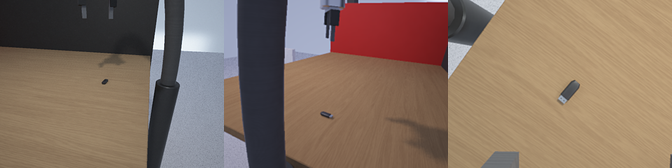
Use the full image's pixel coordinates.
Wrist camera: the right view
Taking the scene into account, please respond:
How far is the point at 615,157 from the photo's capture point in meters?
0.363

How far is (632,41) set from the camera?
0.339m

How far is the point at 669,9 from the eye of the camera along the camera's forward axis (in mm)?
329

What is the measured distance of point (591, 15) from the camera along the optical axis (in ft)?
1.114

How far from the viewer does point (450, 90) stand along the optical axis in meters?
0.370

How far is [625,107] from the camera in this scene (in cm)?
35.2

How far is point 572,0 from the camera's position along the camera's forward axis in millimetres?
339

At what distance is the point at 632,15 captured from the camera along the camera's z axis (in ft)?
1.097
